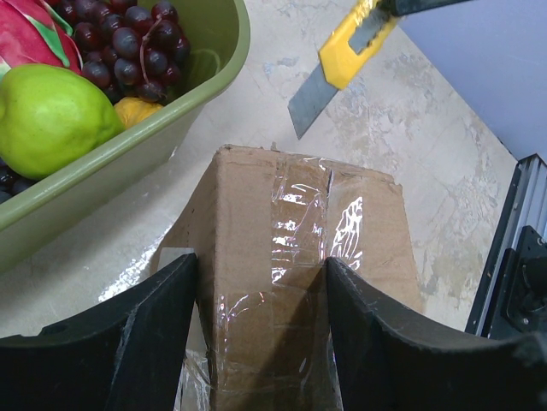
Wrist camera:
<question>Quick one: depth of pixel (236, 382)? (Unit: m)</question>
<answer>It's 0.108 meters away.</answer>
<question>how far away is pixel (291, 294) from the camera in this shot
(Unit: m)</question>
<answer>0.127 meters, roughly.</answer>
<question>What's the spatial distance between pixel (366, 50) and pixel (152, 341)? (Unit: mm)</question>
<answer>152 millimeters or so.</answer>
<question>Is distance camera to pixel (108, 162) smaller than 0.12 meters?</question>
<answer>no</answer>
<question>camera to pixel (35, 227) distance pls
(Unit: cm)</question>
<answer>Its depth is about 19.8 centimeters.</answer>
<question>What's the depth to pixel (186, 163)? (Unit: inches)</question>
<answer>14.2 inches.</answer>
